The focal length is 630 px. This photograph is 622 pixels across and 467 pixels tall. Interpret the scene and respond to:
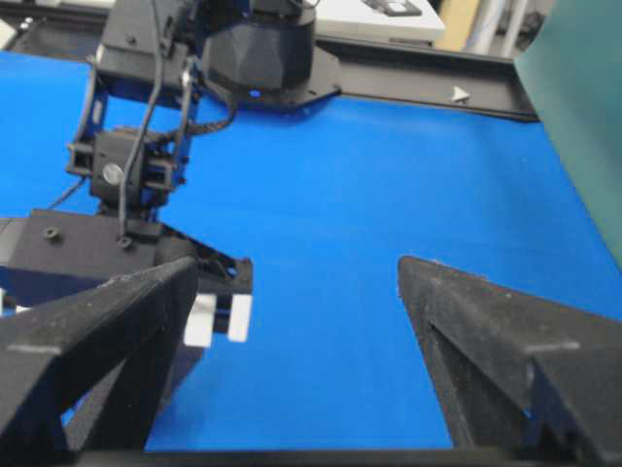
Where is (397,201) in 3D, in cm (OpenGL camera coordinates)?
(8.9, 3.9, -62.9)

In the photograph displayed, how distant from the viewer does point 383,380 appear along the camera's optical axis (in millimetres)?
464

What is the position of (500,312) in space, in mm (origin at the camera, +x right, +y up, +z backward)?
(32, -12, -105)

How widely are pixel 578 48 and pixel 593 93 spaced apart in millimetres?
79

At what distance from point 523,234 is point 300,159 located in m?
0.235

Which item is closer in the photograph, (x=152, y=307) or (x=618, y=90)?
(x=152, y=307)

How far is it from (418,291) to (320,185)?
493 millimetres

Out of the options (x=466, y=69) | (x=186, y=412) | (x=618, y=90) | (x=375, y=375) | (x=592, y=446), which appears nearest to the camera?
(x=592, y=446)

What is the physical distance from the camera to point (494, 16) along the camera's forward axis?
208.0 cm

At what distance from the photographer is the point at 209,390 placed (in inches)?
16.87

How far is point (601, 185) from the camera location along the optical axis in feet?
2.102

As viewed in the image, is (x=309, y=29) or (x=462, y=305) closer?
(x=462, y=305)

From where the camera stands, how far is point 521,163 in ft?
2.316

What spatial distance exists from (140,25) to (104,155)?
73 millimetres

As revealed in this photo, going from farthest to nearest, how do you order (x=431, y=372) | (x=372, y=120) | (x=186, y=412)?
(x=372, y=120)
(x=186, y=412)
(x=431, y=372)

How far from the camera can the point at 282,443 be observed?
0.409 meters

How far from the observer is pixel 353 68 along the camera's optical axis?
0.807m

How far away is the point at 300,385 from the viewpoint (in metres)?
0.446

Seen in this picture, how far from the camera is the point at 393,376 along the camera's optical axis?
0.469 meters

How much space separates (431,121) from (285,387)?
422mm

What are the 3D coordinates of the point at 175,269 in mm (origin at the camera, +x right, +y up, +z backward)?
(-29, -6, -139)

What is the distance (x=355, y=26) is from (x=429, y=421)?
752 mm
